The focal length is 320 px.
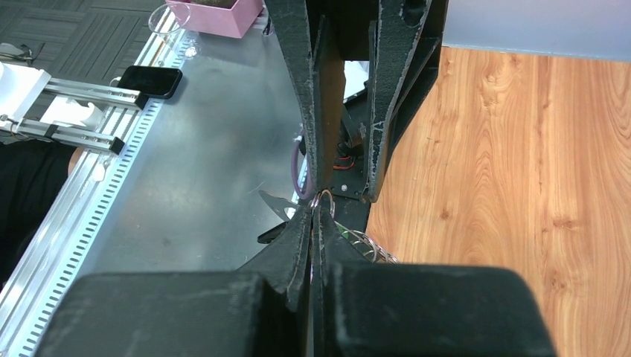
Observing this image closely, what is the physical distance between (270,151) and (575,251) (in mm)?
501

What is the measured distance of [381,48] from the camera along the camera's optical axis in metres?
0.116

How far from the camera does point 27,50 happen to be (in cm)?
215.1

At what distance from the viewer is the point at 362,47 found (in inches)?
6.45

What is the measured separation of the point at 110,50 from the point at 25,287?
194.6 cm

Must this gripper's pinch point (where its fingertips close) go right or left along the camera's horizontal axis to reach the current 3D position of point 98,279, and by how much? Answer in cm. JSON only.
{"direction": "left", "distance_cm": 1.7}

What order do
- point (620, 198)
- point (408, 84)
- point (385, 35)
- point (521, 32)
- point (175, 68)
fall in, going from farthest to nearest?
point (175, 68)
point (521, 32)
point (620, 198)
point (408, 84)
point (385, 35)

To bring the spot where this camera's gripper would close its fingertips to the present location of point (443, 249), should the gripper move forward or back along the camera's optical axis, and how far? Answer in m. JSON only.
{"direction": "forward", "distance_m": 0.333}

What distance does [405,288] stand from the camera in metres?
0.033

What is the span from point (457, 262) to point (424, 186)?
0.127m

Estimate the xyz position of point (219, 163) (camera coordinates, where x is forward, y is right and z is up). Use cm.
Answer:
(60.0, -17.5, 2.5)

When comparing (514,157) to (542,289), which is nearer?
(542,289)

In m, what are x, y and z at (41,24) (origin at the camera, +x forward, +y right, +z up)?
(2.261, -1.934, 1.089)

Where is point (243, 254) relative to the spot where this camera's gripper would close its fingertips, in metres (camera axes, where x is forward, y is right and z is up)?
(0.374, -0.106, -0.110)

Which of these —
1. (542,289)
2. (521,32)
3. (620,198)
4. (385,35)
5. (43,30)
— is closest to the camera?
(385,35)

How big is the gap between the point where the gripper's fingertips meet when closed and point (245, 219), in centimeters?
41.6

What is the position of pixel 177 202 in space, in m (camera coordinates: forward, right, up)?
(0.581, -0.246, -0.047)

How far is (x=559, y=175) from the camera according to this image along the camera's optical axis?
49.9 centimetres

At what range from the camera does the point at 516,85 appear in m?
0.573

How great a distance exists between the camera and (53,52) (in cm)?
211.4

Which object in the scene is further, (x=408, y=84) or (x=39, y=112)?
(x=39, y=112)

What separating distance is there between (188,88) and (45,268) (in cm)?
42.9

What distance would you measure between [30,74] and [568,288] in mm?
1089

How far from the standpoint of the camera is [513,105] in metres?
0.558

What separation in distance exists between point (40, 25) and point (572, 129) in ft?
10.139

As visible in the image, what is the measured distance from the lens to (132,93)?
2.194ft

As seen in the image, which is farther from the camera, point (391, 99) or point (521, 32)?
point (521, 32)
